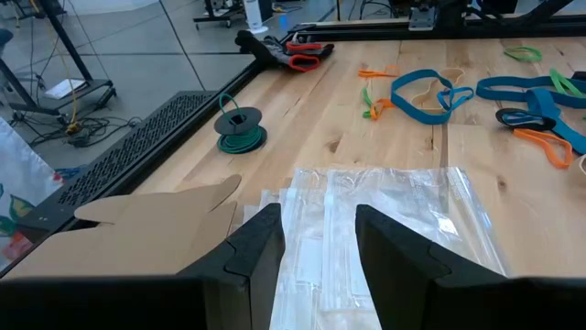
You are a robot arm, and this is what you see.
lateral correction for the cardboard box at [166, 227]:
left
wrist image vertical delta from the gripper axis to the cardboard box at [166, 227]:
down by 8.8 cm
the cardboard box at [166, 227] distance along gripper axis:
13.7 cm
